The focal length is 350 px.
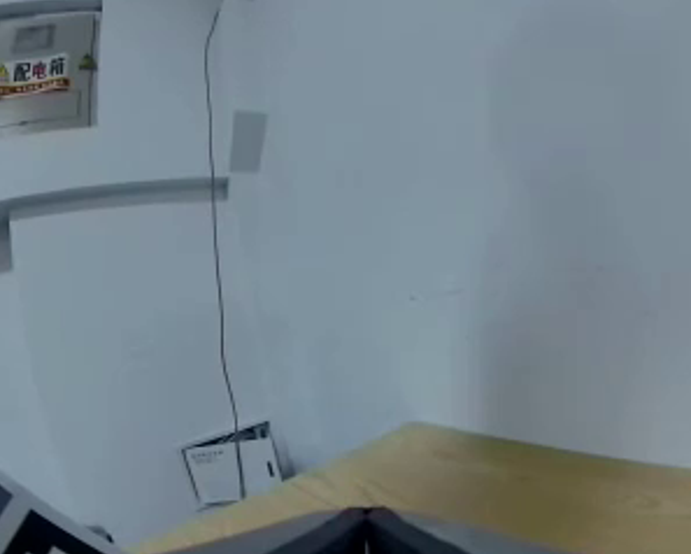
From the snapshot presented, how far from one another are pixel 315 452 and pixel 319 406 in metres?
0.188

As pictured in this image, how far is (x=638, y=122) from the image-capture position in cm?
30.5

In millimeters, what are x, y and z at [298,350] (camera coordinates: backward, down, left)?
(-1016, 214, 139)

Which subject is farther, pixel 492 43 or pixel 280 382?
pixel 280 382

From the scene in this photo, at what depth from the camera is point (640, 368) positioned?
31.7 centimetres

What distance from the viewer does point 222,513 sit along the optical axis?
41.5cm

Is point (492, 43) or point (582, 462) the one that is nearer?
point (582, 462)

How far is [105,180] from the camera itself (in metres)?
0.904

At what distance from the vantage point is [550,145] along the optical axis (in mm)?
396

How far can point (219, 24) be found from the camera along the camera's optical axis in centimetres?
109.9

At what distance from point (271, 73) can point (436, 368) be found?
951 mm

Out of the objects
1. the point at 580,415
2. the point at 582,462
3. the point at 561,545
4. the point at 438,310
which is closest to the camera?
the point at 561,545

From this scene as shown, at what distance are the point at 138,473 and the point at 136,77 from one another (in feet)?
3.936

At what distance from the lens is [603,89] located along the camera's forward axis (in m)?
0.331

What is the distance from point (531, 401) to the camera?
439mm

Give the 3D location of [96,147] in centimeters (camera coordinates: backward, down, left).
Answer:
(-90.4, -39.3, 71.3)

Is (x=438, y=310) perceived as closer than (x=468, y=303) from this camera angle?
No

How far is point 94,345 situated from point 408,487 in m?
0.911

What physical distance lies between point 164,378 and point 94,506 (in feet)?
1.420

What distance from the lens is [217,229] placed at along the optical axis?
1.097 meters

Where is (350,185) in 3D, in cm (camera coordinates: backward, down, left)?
(-74.0, -19.3, -0.9)

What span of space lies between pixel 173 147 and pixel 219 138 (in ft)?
0.475

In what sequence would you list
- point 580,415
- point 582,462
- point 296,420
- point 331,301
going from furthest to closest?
point 296,420 > point 331,301 > point 580,415 > point 582,462
